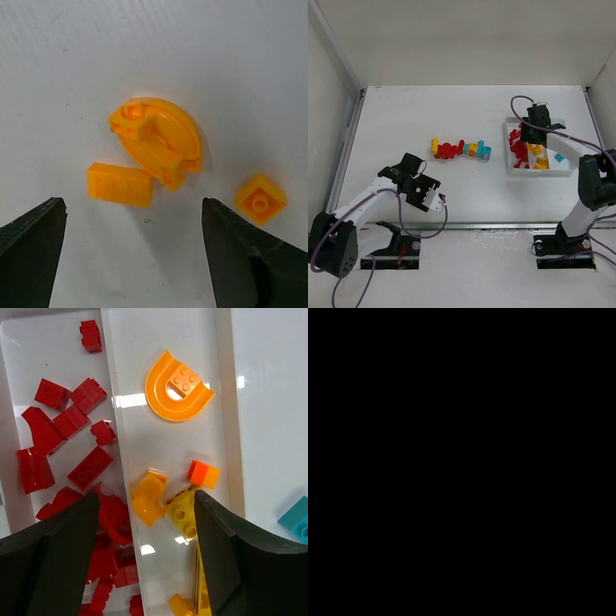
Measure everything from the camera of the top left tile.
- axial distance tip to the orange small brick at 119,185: 0.018 meters
